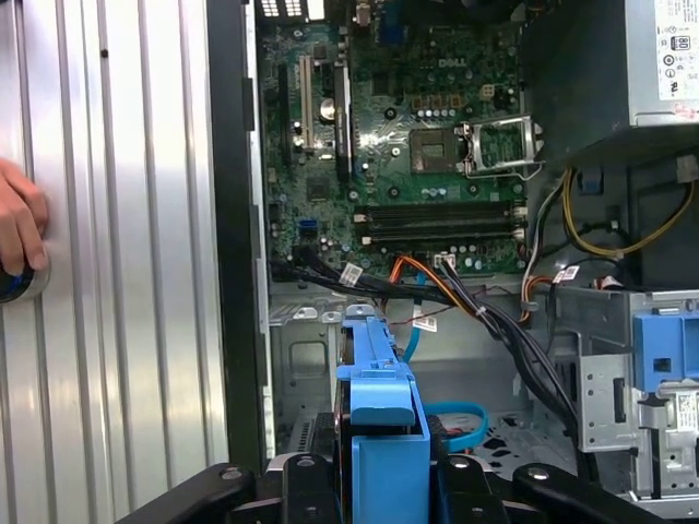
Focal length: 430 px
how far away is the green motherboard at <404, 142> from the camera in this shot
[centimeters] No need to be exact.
41 centimetres
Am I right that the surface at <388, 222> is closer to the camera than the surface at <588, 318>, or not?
No
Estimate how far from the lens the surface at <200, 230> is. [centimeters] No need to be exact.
43 centimetres
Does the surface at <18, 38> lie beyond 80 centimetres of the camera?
No
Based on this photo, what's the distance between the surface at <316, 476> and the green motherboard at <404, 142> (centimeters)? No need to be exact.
35 centimetres
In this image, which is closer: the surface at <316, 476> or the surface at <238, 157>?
The surface at <316, 476>
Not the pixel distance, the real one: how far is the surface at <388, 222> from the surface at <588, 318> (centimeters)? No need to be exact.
18 centimetres
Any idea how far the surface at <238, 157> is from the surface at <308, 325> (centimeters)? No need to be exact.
21 centimetres
